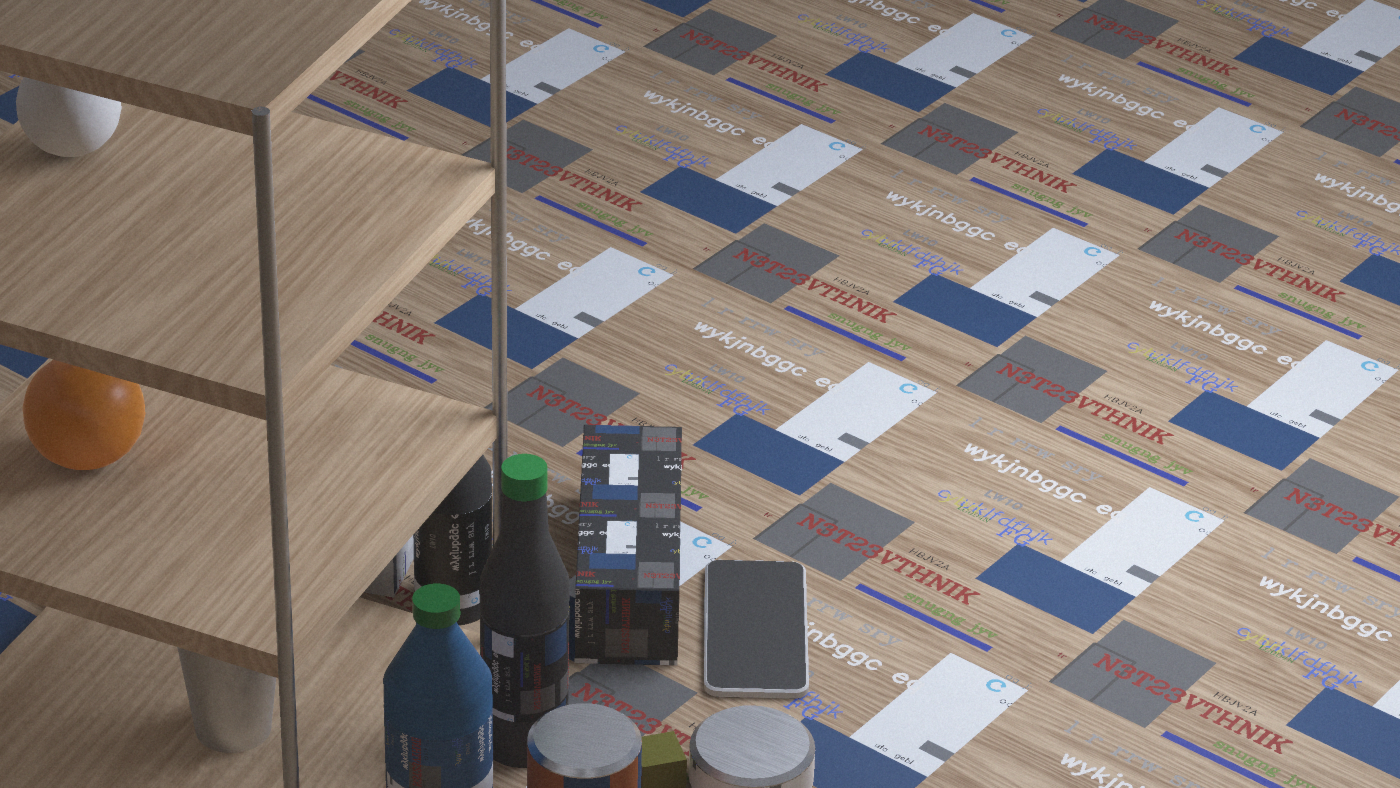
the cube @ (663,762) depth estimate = 2.57 m
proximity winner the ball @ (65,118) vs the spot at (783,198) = The ball @ (65,118)
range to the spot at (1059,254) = 3.17 m
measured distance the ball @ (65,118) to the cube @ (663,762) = 0.58 m
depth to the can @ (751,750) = 2.58 m
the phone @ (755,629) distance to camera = 2.73 m
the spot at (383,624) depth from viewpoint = 2.71 m
